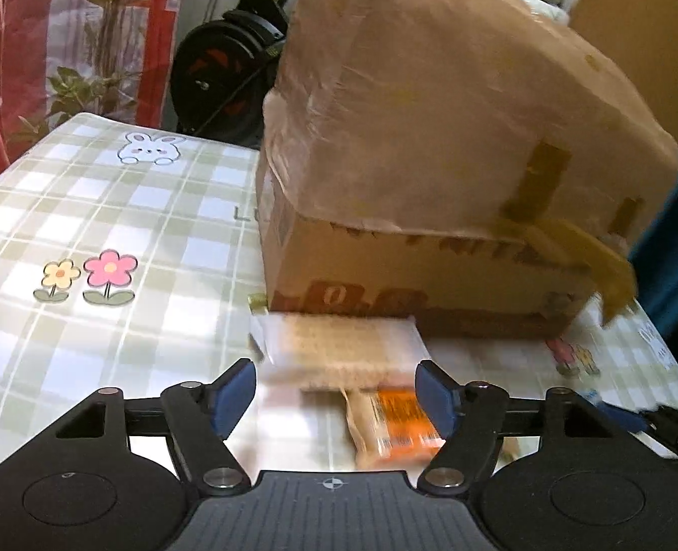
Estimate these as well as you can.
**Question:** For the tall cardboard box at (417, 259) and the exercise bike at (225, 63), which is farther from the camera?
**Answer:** The exercise bike.

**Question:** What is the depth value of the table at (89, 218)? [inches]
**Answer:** 10.0 inches.

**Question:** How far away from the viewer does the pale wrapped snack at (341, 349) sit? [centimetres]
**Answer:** 20.9 centimetres.

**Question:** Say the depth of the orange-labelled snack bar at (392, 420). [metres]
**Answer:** 0.192 metres.

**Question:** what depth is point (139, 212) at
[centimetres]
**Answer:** 27.5 centimetres.

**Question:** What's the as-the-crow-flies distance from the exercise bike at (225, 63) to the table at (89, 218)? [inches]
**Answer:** 39.1 inches.

